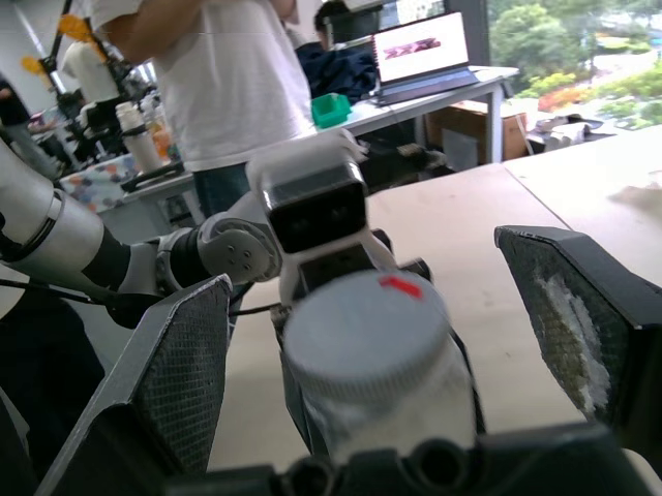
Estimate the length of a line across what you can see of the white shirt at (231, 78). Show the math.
Real size ≈ 33.6 cm
Endpoints: (165, 107), (294, 53)
Size in the image = sqrt((294 - 165)^2 + (107 - 53)^2) = 140 px
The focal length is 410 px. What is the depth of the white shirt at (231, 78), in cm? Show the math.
Distance = focal length * real size / size in the image = 410 * 33.6 / 140 = 98.4 cm
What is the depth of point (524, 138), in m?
1.39
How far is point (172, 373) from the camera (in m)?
0.07
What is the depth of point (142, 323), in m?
0.08
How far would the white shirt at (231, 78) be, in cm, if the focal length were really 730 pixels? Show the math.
Distance = focal length * real size / size in the image = 730 * 33.6 / 140 = 175.2 cm
